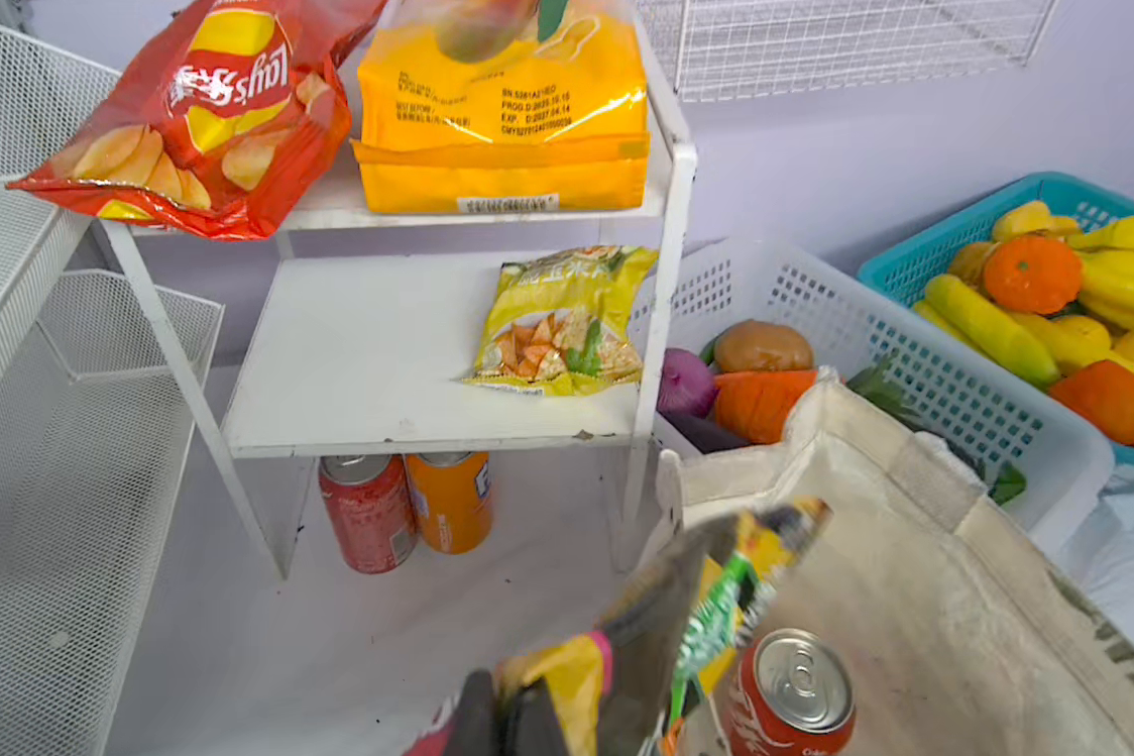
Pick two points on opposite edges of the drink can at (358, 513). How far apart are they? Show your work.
Actual size ≈ 5.9 cm
Edges: (330, 519), (409, 504)
Apparent size = √((409 - 330)² + (519 - 504)²) = 80 px
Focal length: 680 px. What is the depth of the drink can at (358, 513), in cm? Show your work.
Depth = focal length · actual size / apparent size = 680 · 5.9 / 80 = 50.2 cm
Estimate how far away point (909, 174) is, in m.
0.745
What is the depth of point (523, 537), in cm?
58.2
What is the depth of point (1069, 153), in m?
0.755
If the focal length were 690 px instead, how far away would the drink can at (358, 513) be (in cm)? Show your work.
Depth = focal length · actual size / apparent size = 690 · 5.9 / 80 = 50.9 cm
